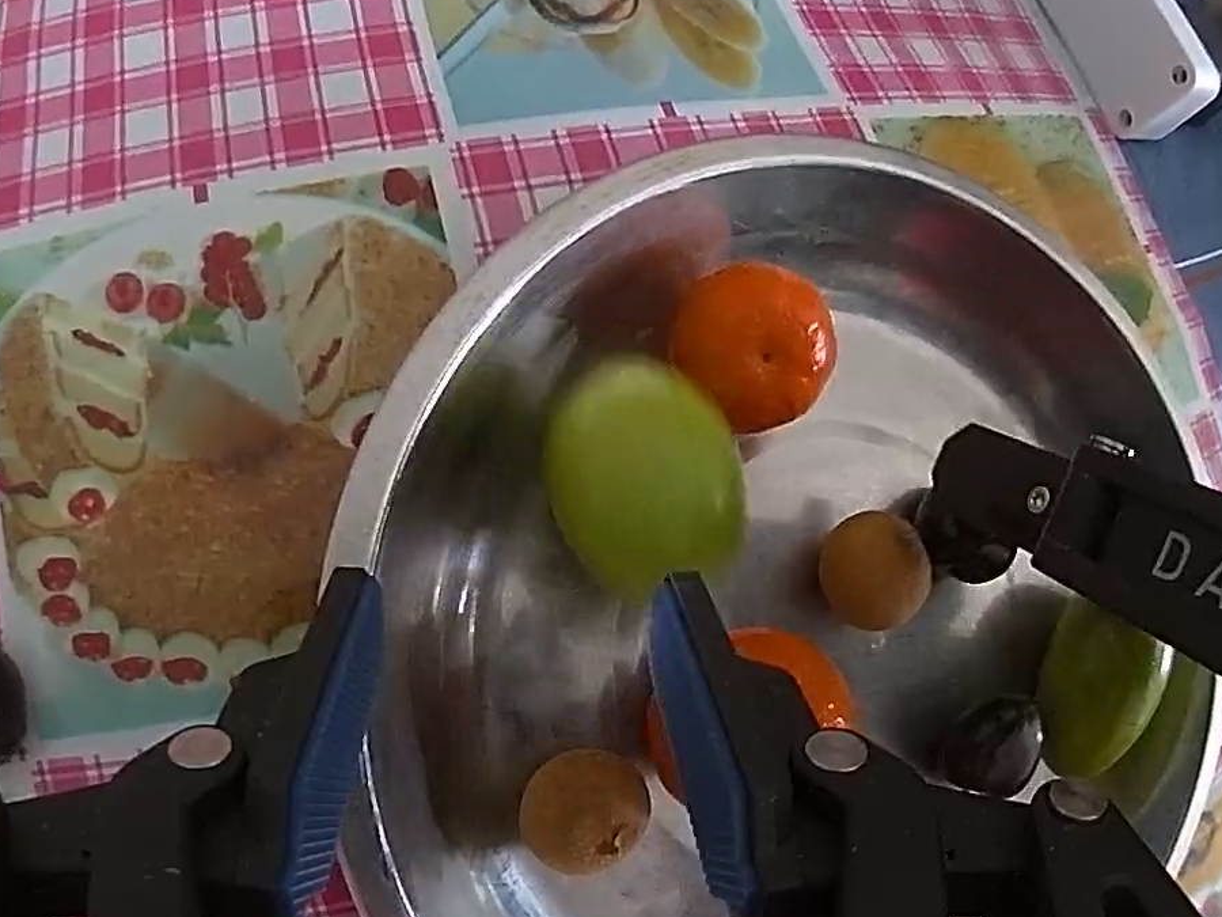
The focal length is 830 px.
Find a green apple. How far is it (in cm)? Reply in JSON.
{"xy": [645, 491], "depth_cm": 14.8}
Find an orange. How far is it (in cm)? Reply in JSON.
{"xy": [751, 337], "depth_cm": 16.5}
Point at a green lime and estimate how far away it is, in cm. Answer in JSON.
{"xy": [1105, 674], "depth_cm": 15.4}
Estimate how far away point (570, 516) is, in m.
0.153
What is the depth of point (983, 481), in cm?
15.4
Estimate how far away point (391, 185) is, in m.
0.195
